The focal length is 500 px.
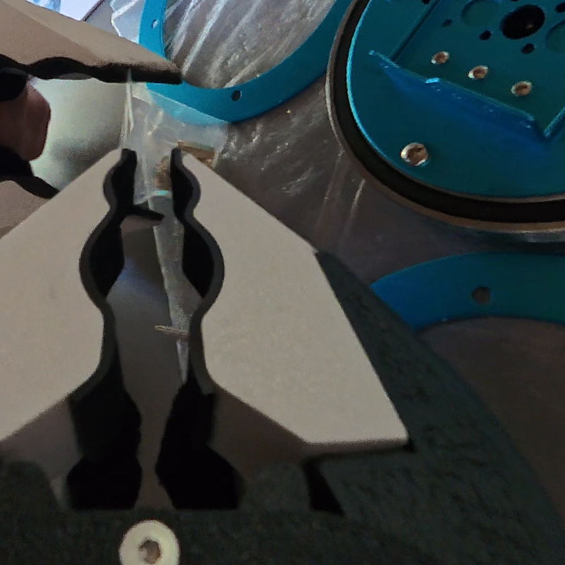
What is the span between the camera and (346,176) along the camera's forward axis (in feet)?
0.530

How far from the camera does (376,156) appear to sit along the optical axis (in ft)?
0.452

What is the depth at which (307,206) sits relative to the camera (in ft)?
0.547

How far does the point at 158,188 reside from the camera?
5.61 inches

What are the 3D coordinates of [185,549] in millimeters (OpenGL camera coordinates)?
(-10, -26, -54)

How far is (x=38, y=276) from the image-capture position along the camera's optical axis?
0.272ft

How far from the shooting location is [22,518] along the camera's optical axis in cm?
5.1

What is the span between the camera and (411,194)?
5.20 inches

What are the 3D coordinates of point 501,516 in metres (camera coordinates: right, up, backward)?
(0.023, -0.025, -0.068)

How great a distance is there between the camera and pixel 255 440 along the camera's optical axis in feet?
0.237

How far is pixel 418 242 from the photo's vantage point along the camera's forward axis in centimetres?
14.9
